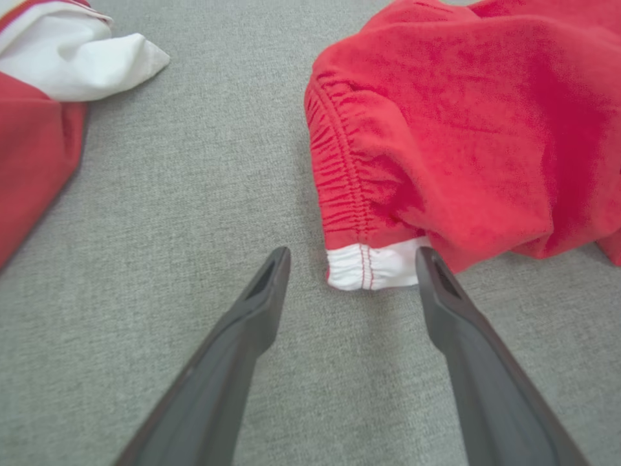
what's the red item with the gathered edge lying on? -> a grey cloth-like surface
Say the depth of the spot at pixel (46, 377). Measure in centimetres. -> Relative to the camera, the spot at pixel (46, 377) sits at a depth of 11.9 centimetres.
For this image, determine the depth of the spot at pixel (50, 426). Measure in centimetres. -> Looking through the camera, the spot at pixel (50, 426) is about 11.3 centimetres away.
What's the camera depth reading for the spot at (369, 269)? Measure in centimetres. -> Along the camera's viewing axis, the spot at (369, 269) is 10.7 centimetres out.
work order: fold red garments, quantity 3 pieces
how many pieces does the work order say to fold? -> the work order says to fold 3 pieces.
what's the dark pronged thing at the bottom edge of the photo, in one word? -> gripper
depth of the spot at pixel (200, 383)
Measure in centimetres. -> Judging by eye, the spot at pixel (200, 383) is 6.5 centimetres from the camera.
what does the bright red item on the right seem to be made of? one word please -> fabric
